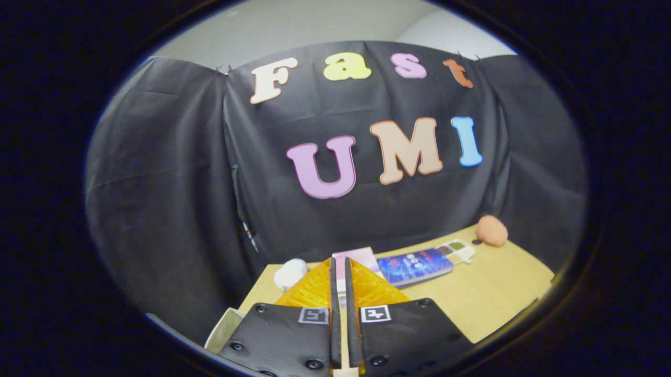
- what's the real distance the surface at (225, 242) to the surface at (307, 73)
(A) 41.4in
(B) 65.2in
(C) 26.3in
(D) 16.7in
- (A)
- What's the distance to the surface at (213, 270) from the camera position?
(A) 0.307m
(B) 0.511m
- (B)
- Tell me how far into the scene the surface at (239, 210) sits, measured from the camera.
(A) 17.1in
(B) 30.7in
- (B)
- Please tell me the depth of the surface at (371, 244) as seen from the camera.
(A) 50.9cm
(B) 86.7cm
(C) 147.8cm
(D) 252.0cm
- (B)
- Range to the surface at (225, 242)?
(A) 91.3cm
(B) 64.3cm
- (B)
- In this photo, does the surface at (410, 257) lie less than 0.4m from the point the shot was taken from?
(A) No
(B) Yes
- (A)
